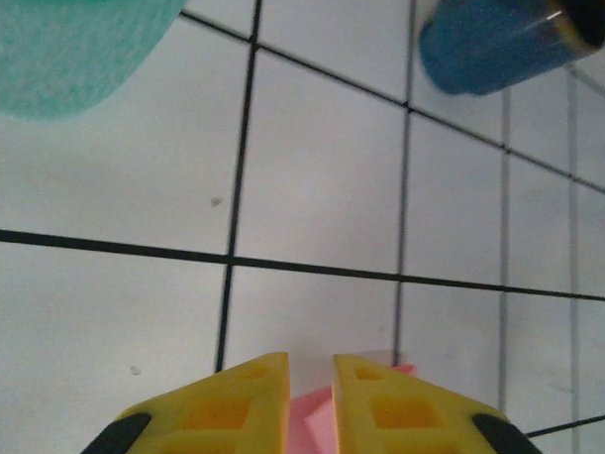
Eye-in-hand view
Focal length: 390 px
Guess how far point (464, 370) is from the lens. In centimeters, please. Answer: 24.0 centimeters.
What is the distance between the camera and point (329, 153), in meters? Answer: 0.198 meters.
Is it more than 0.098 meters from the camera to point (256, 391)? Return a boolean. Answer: False
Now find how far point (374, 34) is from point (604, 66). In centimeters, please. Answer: 30.5 centimeters.
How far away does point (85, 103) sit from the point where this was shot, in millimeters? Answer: 142 millimeters.
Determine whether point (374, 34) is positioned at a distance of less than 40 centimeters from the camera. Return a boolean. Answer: True
